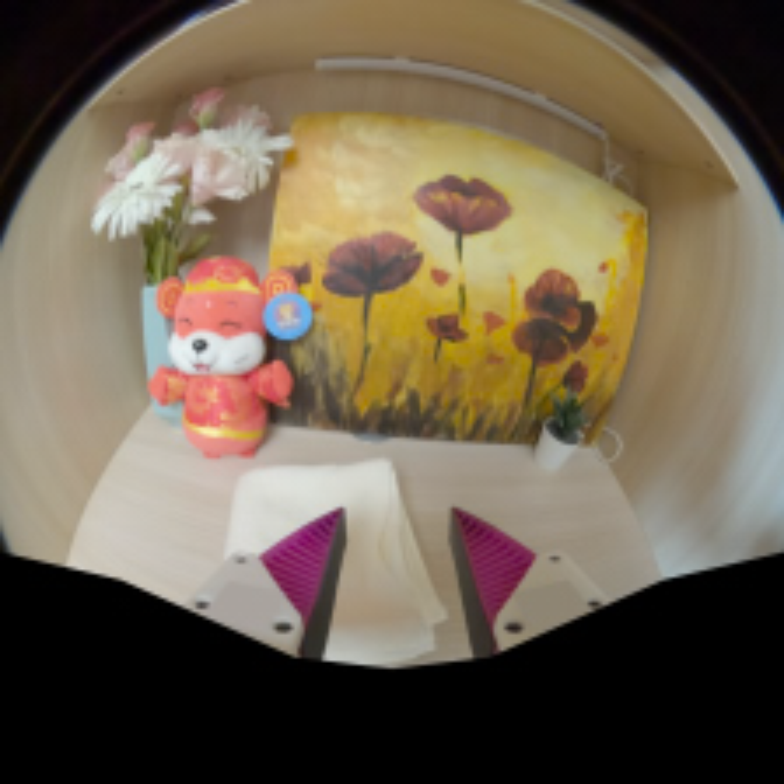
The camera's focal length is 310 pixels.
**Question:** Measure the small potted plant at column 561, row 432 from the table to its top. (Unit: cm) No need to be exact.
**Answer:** 11 cm.

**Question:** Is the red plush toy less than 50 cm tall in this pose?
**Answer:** Yep.

